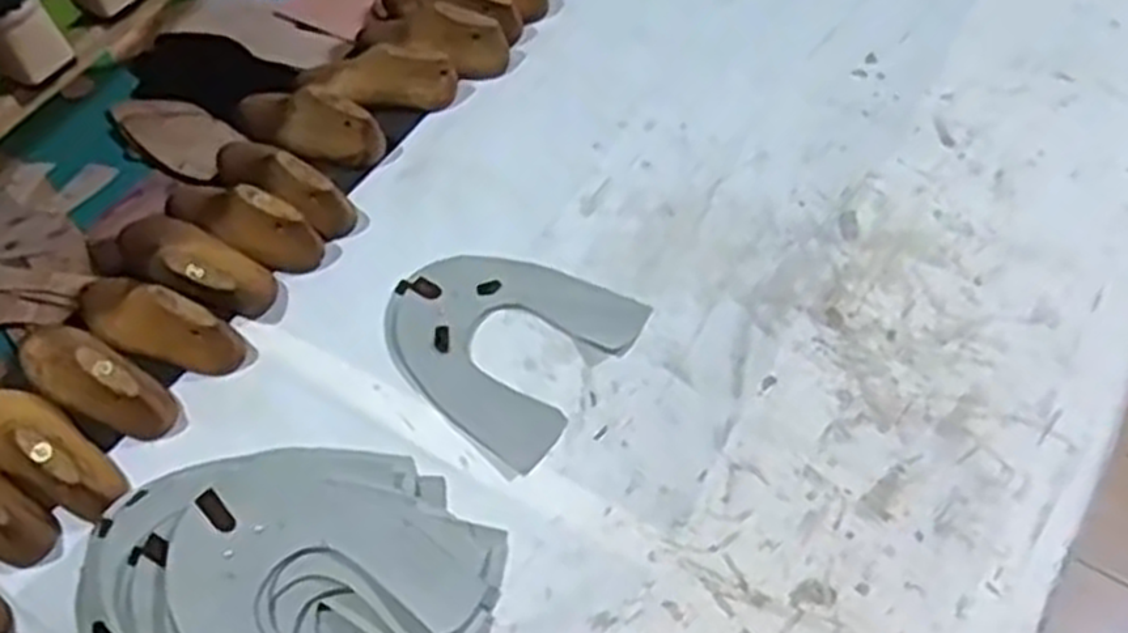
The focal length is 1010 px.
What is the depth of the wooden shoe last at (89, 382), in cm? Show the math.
Edge pixels: (24, 337), (170, 430)
Actual span ~ 12.2 cm
Apparent span = sqrt((170 - 24)**2 + (430 - 337)**2) = 173 px
Depth = focal length * actual span / apparent span = 1010 * 12.2 / 173 = 71.2 cm
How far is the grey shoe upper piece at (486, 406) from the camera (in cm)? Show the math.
Edge pixels: (394, 288), (567, 423)
Actual span ~ 15.9 cm
Apparent span = sqrt((567 - 394)**2 + (423 - 288)**2) = 219 px
Depth = focal length * actual span / apparent span = 1010 * 15.9 / 219 = 73.3 cm
